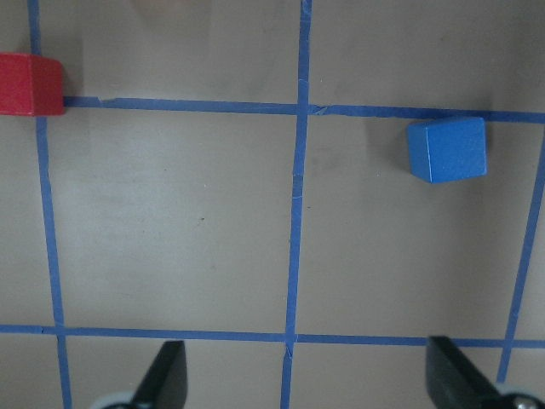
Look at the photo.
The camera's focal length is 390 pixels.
Query: How far is the point at (513, 99) from me, looking through this camera (millimetres)?
Result: Roughly 368 mm
Query: How far does the point at (24, 295) lie from the point of view of this shot (millimetres)?
Result: Roughly 410 mm
Query: What's the range from the camera to the point at (394, 316) (millimetres)?
Result: Roughly 419 mm
Query: Give me the depth of the point at (260, 257). I need it in millimetres.
Result: Roughly 403 mm
Query: In three-dimensional space, how far apart are the point at (394, 316) and the point at (387, 218) (millimetres)?
Result: Roughly 109 mm
Query: In three-dimensional space, how far apart are the point at (513, 99) and the point at (289, 54) (millimetres)?
Result: Roughly 215 mm
